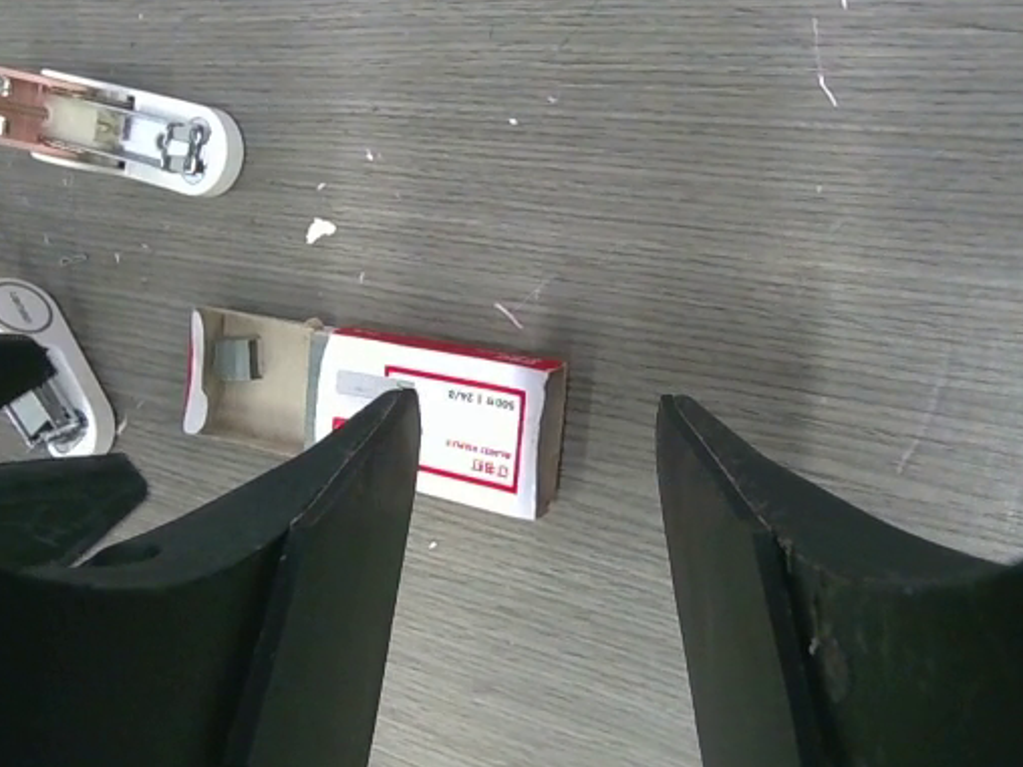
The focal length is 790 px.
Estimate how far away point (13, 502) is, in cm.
15.5
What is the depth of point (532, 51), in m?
0.203
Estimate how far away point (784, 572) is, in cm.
7.3
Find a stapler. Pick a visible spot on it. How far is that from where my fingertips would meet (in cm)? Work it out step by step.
Where the fingertips would meet: at (535, 412), depth ~ 14.9 cm
Stapler: at (77, 121), depth ~ 23.9 cm
Forward = object depth - fingertip depth = 23.9 - 14.9 = 9.0 cm
Right of the fingertips ~ -14.1 cm
Down from the fingertips ~ -7.7 cm
Total distance = sqrt(forward**2 + right**2 + down**2) = sqrt(9.0**2 + (-14.1)**2 + (-7.7)**2) = 18.4 cm
